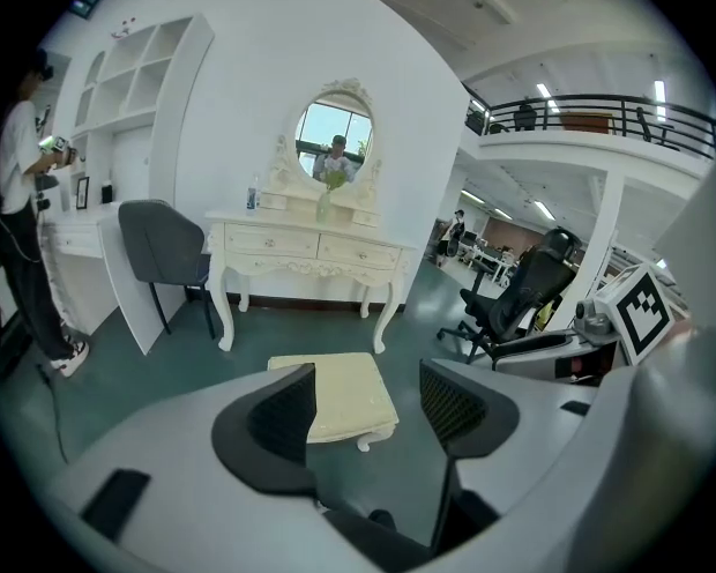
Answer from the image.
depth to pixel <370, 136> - 850mm
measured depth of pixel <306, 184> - 898mm
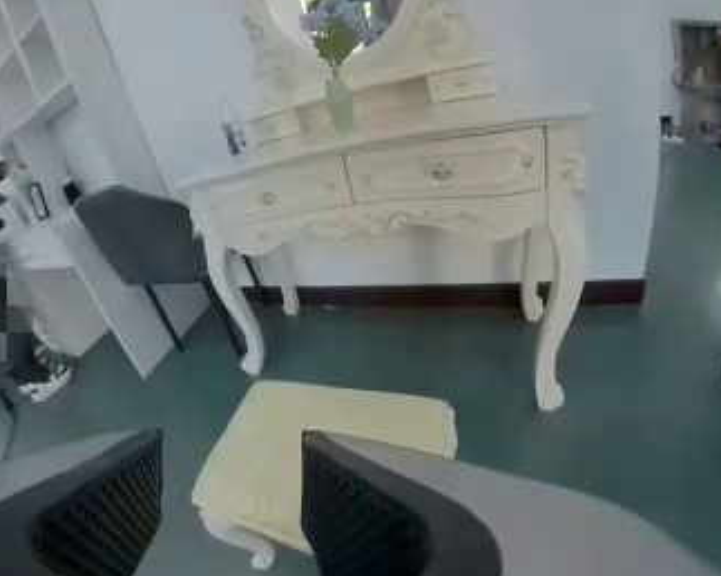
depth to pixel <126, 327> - 1118mm
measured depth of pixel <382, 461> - 95mm
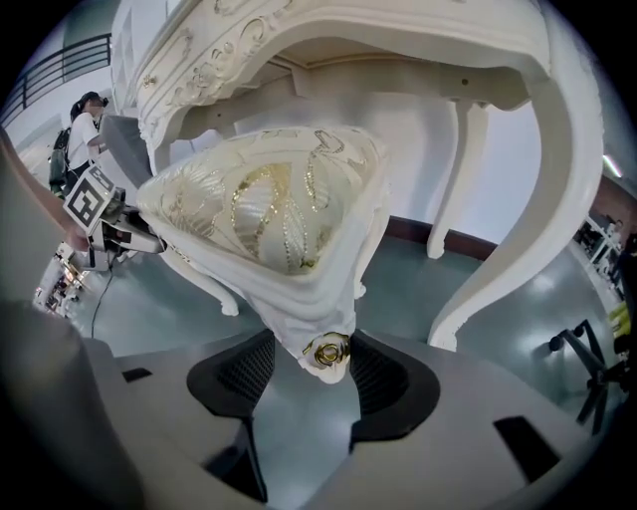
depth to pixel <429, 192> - 454mm
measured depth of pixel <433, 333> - 272mm
